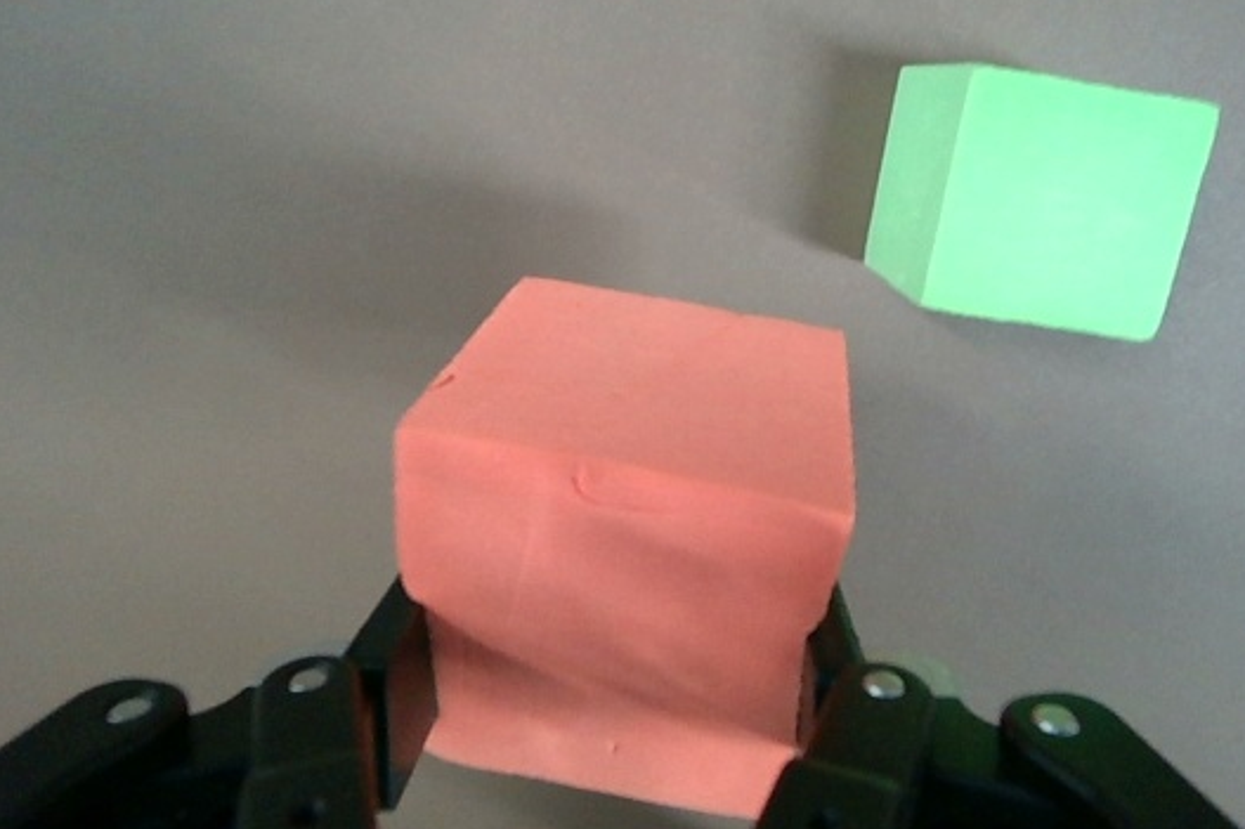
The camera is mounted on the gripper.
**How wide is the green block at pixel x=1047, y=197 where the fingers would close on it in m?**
It measures about 0.058 metres.

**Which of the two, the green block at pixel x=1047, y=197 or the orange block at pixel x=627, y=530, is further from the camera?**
The green block is the farther one.

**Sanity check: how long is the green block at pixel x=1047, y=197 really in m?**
Best guess, 0.089 metres.

